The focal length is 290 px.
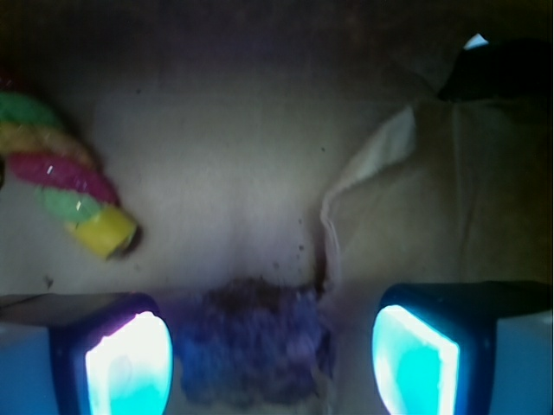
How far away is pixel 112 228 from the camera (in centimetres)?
7.2

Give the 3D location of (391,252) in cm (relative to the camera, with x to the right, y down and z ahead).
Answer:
(4.1, 1.3, 9.0)

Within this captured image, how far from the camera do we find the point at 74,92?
0.252ft

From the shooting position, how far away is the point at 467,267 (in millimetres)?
93

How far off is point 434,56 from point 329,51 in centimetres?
3.3

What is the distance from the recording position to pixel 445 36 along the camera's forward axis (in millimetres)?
77

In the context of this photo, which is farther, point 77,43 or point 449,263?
point 449,263

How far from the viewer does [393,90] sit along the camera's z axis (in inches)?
3.54

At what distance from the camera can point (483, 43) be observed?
7.5 centimetres

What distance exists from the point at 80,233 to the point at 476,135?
0.119 metres

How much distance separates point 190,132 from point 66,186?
3.6cm

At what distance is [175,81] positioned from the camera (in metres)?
0.082

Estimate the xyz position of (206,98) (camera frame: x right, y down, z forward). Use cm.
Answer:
(-1.7, -3.4, 8.4)

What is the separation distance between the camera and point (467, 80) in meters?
0.083

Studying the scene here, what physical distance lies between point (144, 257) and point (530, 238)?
0.391 feet

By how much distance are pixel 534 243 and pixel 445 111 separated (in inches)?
2.01

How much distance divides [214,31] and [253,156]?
3.6 centimetres

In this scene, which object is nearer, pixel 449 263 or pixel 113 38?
pixel 113 38

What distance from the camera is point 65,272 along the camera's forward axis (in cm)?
7.8

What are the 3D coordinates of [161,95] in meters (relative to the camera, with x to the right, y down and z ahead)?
(-0.030, -0.034, 0.082)
